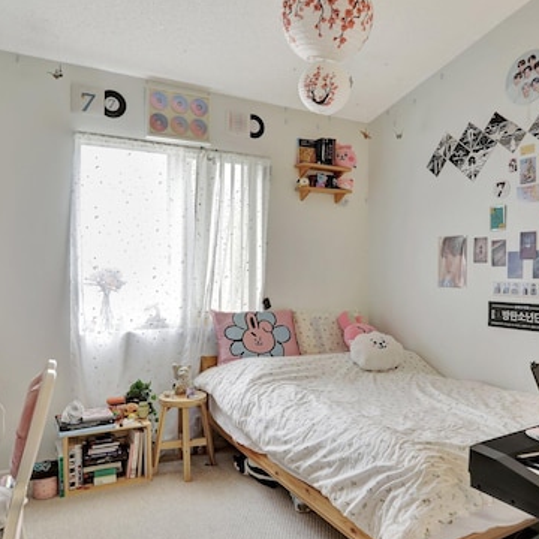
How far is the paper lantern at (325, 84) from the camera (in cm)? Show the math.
Endpoints: (325, 60), (325, 115)
True span ≈ 21.3 cm
Span in pixels = 115 - 60 = 55 px
Focal length ≈ 470 px
Distance from the camera = focal length × true span / span in pixels = 470 × 21.3 / 55 = 182.0 cm
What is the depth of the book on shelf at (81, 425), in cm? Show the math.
Endpoints: (56, 421), (114, 423)
True span ≈ 32.8 cm
Span in pixels = √((114 - 56)² + (423 - 421)²) = 58 px
Distance from the camera = focal length × true span / span in pixels = 470 × 32.8 / 58 = 265.8 cm
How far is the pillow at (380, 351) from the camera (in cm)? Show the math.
Endpoints: (349, 351), (405, 351)
True span ≈ 37.5 cm
Span in pixels = 405 - 349 = 56 px
Distance from the camera = focal length × true span / span in pixels = 470 × 37.5 / 56 = 314.7 cm
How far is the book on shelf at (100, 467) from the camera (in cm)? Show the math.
Endpoints: (83, 471), (122, 467)
True span ≈ 23.2 cm
Span in pixels = √((122 - 83)² + (471 - 467)²) = 39 px
Distance from the camera = focal length × true span / span in pixels = 470 × 23.2 / 39 = 279.6 cm
